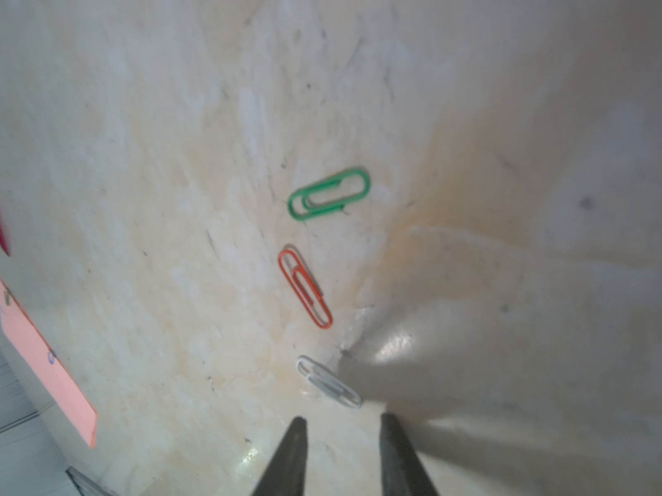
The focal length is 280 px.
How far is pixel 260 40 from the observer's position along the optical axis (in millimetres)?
75

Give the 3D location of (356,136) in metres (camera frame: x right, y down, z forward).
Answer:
(0.006, -0.025, 0.068)

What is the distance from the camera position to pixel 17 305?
327 millimetres

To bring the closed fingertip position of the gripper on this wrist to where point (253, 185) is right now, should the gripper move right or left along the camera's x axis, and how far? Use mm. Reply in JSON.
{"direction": "left", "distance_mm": 30}

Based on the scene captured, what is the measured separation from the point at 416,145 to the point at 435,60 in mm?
15

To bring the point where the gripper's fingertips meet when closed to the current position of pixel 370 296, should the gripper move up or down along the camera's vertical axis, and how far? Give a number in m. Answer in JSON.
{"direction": "up", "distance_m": 0.043}

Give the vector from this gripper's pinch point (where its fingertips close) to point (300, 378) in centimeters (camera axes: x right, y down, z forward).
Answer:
(-1.7, -0.8, 1.4)

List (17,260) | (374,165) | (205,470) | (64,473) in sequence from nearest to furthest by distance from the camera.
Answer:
(374,165)
(205,470)
(17,260)
(64,473)

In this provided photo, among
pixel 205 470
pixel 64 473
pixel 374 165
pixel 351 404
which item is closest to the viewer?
pixel 374 165

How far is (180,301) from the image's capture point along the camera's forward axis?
0.137 m

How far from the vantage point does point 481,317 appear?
64 mm

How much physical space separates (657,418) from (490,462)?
3.9 cm

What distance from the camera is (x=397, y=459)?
6.9 centimetres

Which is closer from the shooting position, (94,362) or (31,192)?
(31,192)

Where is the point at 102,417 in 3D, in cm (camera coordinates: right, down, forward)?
(-23.8, 16.5, 29.5)

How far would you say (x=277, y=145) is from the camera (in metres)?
0.081

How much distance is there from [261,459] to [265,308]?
0.091 m

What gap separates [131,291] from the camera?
0.162m

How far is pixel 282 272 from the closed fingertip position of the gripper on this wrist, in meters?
0.053

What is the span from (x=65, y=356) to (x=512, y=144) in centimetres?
40.5

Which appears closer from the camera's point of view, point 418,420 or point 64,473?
point 418,420

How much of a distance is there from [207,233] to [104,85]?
0.219 feet

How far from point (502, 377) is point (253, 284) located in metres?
0.083

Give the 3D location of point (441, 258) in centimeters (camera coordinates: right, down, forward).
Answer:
(2.6, 0.3, 6.5)

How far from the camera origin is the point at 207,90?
0.089 metres

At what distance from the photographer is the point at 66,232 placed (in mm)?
184
